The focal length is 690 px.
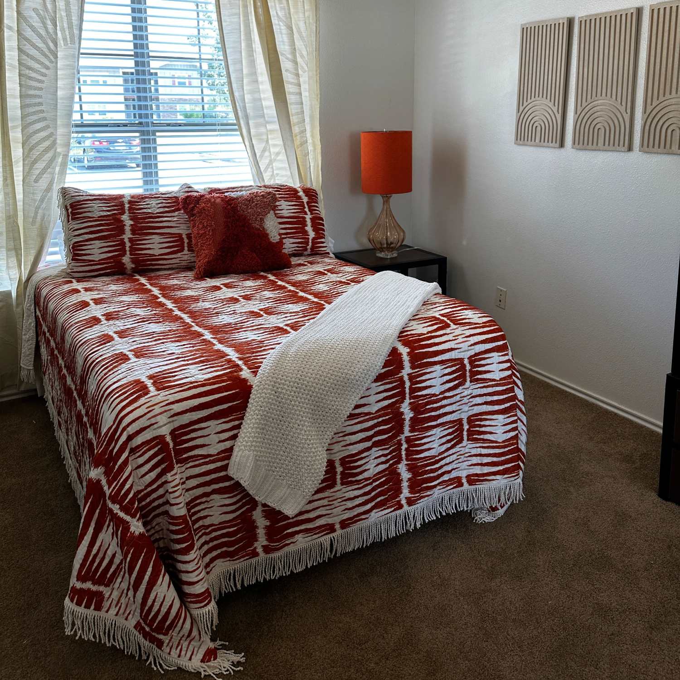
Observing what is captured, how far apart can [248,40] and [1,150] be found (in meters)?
1.22

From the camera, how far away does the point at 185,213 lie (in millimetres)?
2893

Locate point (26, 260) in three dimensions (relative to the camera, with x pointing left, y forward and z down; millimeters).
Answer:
(1373, 3018, -348)

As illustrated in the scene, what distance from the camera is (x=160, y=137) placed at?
3.30 metres

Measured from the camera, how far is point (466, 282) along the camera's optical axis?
12.1 feet

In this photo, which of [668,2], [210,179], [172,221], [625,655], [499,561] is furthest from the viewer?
[210,179]

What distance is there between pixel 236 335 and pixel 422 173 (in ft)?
7.04

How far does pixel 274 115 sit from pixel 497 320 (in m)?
1.52

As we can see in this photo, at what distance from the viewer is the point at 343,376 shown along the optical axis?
1.79 metres

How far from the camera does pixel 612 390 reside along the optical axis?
2910mm

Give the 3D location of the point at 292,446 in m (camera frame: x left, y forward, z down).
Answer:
(0.12, 1.75, 0.27)

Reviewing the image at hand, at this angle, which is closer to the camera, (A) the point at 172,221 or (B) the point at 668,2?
(B) the point at 668,2

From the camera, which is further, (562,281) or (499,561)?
(562,281)

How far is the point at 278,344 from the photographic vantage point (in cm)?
195

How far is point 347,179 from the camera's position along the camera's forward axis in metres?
3.73

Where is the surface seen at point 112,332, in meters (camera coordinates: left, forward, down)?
(0.69, 2.10, -0.02)

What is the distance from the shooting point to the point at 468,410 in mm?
2064

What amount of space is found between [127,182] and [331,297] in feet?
4.61

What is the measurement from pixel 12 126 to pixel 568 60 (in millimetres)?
2314

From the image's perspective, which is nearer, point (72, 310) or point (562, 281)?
point (72, 310)

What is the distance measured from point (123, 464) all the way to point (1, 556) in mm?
772

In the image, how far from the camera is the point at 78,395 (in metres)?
2.05

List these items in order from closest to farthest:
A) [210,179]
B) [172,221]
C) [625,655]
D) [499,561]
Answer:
[625,655] < [499,561] < [172,221] < [210,179]
